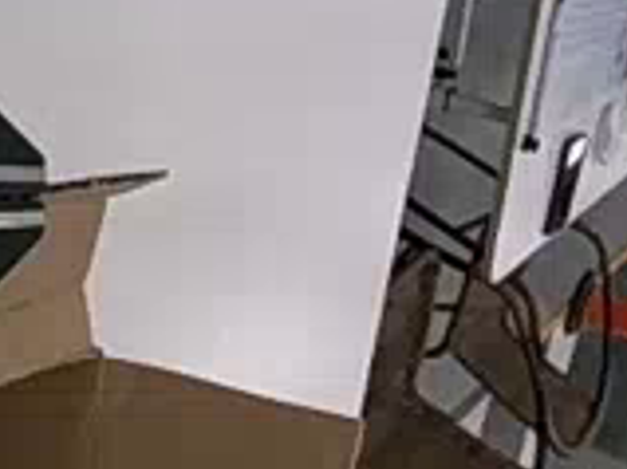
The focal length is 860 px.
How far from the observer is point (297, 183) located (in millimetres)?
483

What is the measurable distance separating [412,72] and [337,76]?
8.4 cm

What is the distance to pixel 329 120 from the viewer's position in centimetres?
48.4

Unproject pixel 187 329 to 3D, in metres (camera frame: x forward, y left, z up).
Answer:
(0.448, 0.063, -0.048)

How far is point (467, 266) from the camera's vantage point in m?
1.735

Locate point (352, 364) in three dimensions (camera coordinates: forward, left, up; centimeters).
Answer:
(61.9, -3.0, -9.3)

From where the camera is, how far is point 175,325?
0.440 m

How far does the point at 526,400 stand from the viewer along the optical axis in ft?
6.644

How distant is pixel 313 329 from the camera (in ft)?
1.819

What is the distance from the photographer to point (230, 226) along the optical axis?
0.446m

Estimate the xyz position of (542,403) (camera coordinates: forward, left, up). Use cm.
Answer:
(177.2, -48.3, -35.6)

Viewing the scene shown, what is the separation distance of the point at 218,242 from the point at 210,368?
78mm

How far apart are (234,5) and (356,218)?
0.637 ft

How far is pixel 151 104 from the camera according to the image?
1.219ft

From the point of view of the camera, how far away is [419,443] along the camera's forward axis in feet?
5.936
